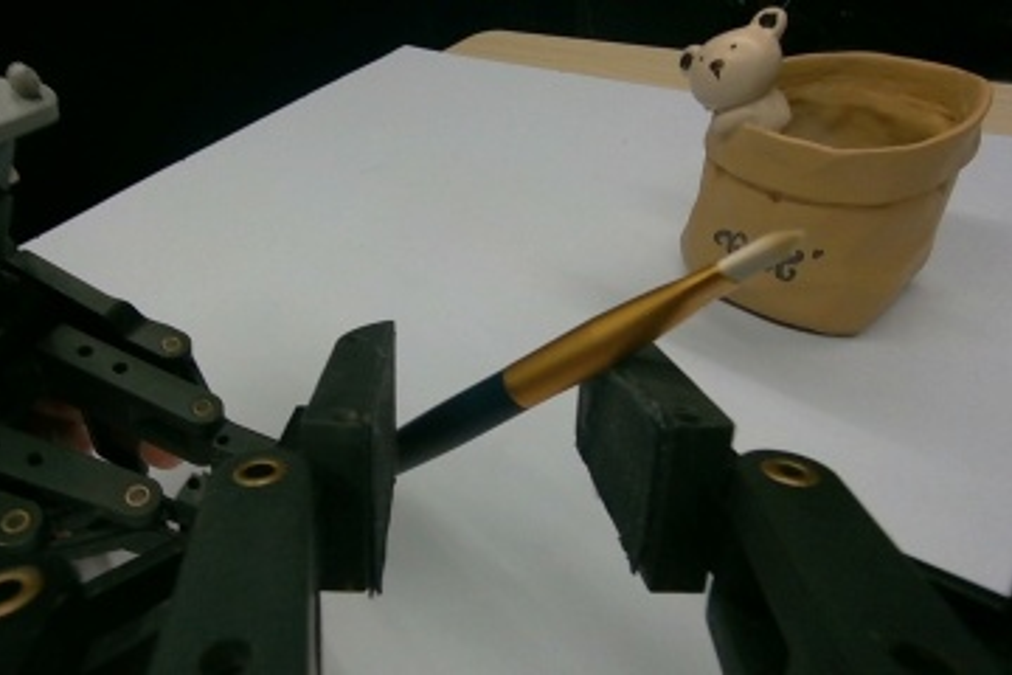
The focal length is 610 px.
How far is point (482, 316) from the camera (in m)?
0.281
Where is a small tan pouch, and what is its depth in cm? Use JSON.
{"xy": [847, 178], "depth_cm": 18.3}
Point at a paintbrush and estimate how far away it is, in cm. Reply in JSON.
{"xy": [619, 330], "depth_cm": 8.6}
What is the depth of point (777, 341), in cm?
23.0
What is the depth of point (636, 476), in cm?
7.9
